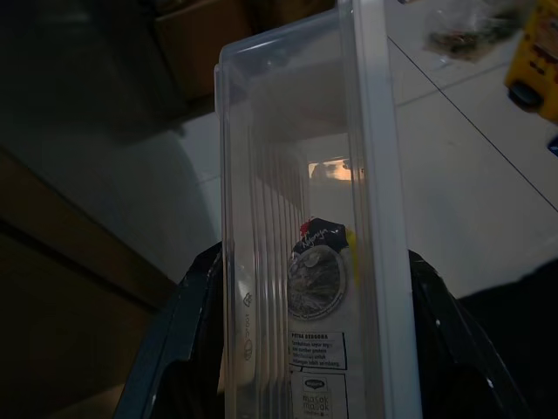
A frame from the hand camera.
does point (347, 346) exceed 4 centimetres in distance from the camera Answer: Yes.
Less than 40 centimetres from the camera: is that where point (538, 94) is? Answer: No.
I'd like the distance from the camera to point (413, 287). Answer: Approximately 7.9 centimetres.
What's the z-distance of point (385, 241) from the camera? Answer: About 7.1 centimetres.
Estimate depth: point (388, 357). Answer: Approximately 6.9 centimetres.
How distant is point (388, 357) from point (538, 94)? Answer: Roughly 104.9 centimetres.
